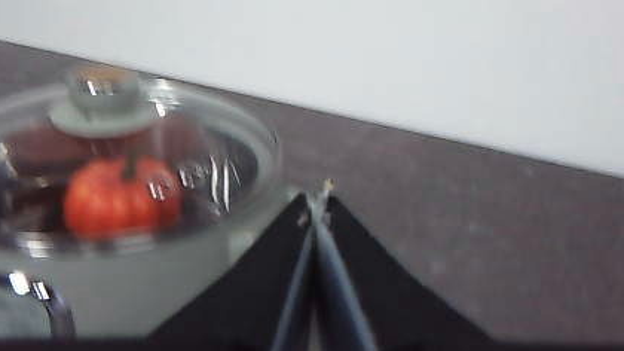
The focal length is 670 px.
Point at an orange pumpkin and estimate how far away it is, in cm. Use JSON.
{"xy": [130, 194], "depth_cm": 48.1}
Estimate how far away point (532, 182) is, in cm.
74.8
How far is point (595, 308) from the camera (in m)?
0.555
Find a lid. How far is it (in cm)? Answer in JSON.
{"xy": [103, 161], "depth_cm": 50.7}
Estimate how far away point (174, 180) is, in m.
0.512
